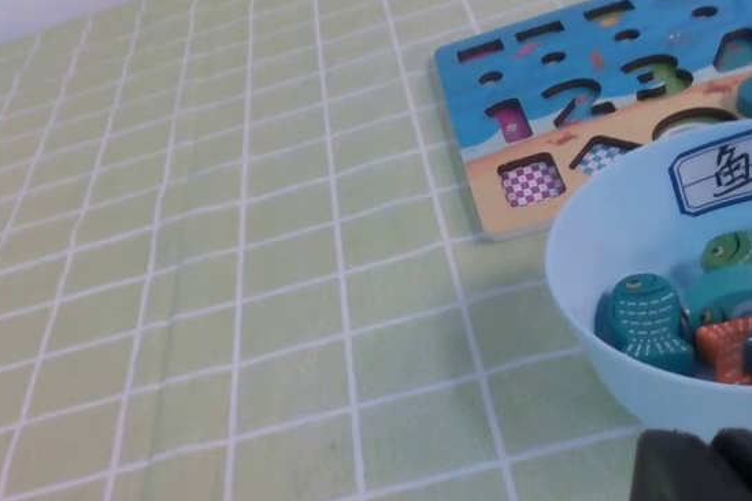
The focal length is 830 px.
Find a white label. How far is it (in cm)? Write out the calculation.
Position in the image: (745, 166)
Opposite edges: (723, 138), (740, 202)
Apparent size = sqrt((740 - 723)^2 + (202 - 138)^2) = 66 px
Actual size ≈ 2.4 cm
Distance = focal length * actual size / apparent size = 830 * 2.4 / 66 = 30.2 cm
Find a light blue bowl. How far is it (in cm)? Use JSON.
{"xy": [645, 216], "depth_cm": 30.0}
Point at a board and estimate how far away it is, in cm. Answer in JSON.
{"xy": [554, 95], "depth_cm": 41.6}
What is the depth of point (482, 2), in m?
0.53
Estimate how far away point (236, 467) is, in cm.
30.3
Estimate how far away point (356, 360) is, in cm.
32.5
